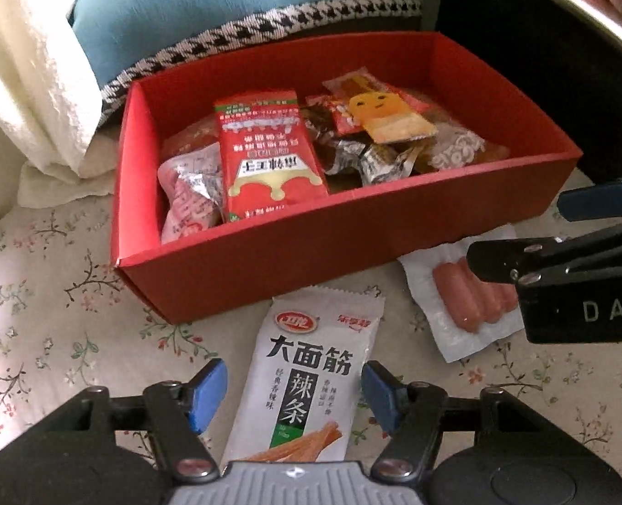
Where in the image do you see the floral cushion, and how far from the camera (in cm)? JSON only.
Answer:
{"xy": [40, 313], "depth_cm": 18.1}

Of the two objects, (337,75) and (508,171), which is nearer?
(508,171)

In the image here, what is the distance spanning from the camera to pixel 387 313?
184 millimetres

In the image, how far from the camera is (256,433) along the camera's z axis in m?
0.144

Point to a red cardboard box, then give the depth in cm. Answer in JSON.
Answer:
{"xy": [246, 272], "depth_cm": 15.7}

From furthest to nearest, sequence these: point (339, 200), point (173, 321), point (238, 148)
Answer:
point (238, 148) → point (173, 321) → point (339, 200)

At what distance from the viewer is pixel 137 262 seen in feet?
0.406

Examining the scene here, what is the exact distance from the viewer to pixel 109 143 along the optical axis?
0.756ft

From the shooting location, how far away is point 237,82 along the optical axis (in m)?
0.248

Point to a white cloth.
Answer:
(8,85)

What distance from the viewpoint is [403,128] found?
7.98 inches

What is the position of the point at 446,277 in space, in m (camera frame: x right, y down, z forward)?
(0.078, 0.013, 0.184)

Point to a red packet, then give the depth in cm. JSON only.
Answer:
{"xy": [269, 153], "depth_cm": 19.5}

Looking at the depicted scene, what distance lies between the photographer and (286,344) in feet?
0.548

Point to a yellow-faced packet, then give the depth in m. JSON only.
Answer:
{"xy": [388, 117], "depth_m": 0.212}

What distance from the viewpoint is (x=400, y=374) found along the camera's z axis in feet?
0.549

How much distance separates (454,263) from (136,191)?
0.612ft

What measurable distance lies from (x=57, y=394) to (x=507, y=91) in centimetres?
38.4

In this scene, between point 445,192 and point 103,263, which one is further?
point 103,263

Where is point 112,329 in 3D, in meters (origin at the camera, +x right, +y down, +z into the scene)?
(-0.121, 0.045, 0.178)

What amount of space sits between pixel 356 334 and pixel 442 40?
0.910ft

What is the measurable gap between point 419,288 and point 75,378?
0.215m

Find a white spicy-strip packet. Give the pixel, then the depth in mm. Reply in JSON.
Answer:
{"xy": [314, 373], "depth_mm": 159}
